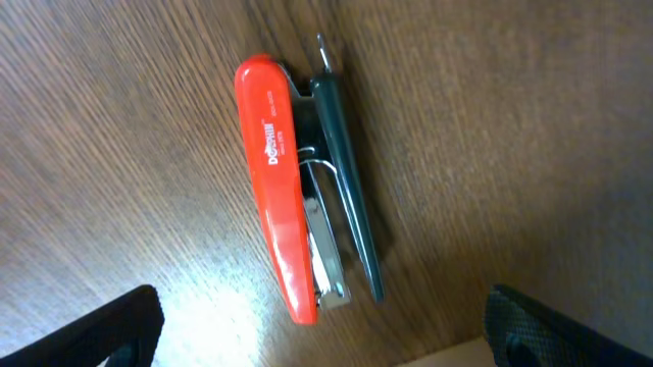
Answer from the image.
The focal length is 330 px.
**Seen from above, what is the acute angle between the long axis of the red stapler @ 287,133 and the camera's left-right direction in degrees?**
76°

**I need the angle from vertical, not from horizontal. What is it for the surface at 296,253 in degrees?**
82°

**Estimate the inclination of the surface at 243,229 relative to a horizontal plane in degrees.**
0°

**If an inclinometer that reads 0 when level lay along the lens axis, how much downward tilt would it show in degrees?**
66°

